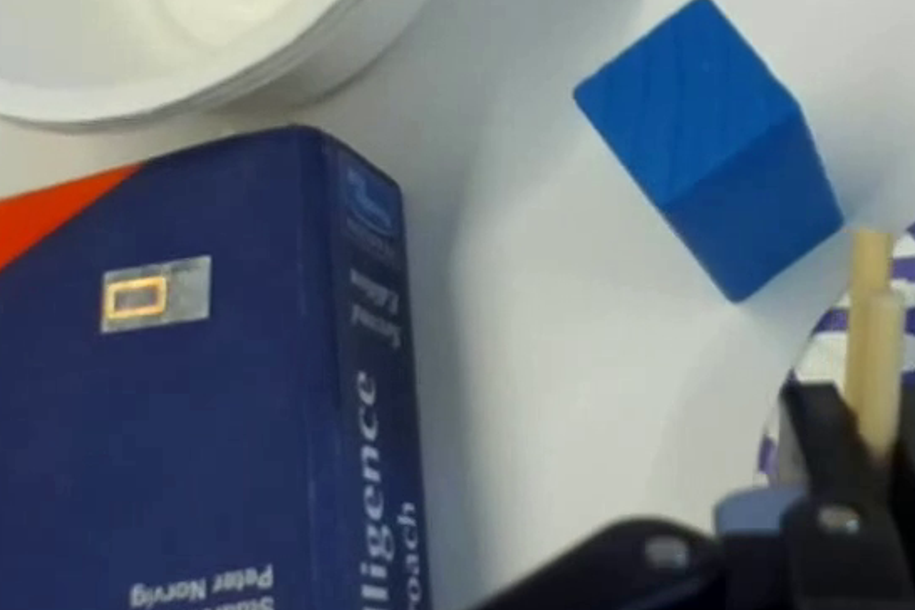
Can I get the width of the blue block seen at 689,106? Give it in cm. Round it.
3

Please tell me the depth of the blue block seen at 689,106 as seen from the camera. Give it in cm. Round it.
21

